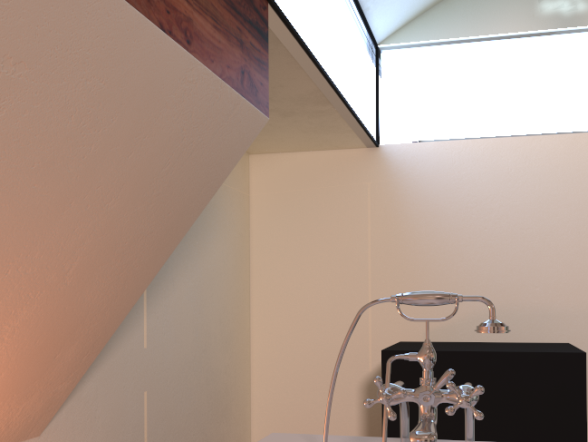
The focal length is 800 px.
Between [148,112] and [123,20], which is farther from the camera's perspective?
[148,112]

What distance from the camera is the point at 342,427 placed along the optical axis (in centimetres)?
476

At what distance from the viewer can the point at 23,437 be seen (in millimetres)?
2463

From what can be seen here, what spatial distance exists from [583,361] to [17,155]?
2.69 m

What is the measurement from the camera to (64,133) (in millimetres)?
1617

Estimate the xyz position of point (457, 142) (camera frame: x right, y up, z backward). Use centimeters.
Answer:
(95, 45, -477)

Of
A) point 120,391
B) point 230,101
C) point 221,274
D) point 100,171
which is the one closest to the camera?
point 100,171

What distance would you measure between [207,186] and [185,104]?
0.48 meters

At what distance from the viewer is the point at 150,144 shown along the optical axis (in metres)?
1.95

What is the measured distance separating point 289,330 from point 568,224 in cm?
172

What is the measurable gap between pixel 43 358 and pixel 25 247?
1.86 feet

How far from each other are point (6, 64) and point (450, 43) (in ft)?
12.7

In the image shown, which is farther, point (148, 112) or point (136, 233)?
point (136, 233)

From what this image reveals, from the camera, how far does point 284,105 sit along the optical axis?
384cm

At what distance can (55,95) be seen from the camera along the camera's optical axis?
152cm

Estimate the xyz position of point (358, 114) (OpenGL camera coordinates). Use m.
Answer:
(0.35, 0.57, -4.47)

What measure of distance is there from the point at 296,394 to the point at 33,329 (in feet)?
9.80

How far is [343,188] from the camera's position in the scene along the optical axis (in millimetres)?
4897

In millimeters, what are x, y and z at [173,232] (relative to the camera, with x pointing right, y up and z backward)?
(-364, -36, -2417)

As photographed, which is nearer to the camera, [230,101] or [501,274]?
[230,101]

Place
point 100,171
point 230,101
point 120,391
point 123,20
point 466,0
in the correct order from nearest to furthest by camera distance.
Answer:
point 123,20
point 100,171
point 230,101
point 120,391
point 466,0

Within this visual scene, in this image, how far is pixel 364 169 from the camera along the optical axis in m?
4.88

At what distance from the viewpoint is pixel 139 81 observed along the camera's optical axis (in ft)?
5.69
